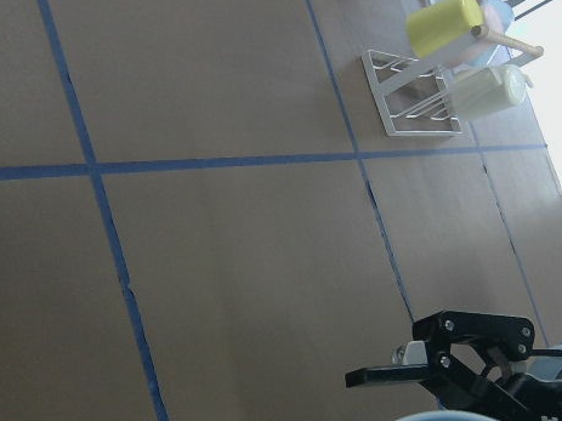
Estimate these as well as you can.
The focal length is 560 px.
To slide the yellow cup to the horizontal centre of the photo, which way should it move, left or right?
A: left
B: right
A
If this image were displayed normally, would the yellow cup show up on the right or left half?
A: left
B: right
B
